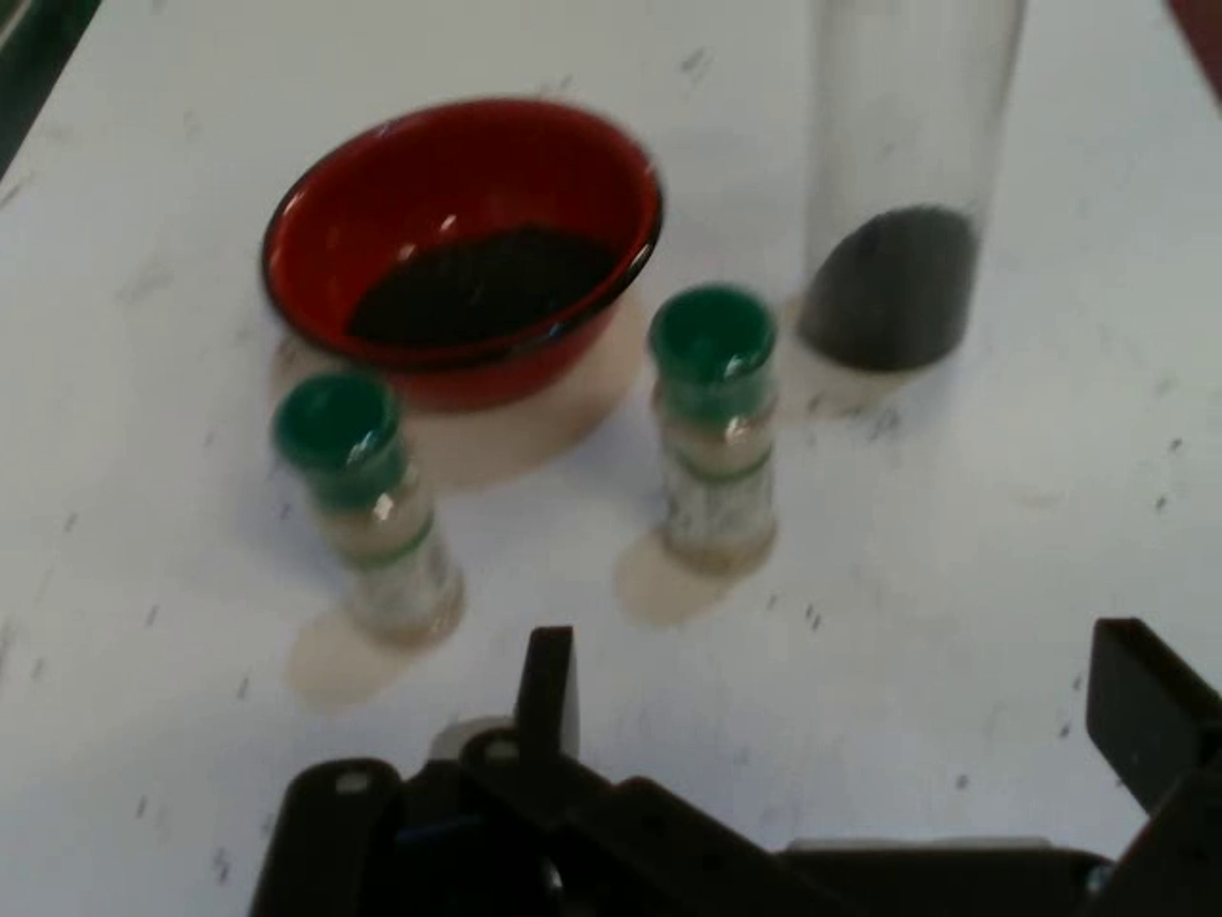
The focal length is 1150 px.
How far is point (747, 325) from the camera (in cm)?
32.3
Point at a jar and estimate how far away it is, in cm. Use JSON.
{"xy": [337, 434], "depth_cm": 31.3}
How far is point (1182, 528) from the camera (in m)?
0.38
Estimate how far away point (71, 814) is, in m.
0.36
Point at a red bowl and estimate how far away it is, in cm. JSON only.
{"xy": [464, 170], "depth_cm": 50.7}
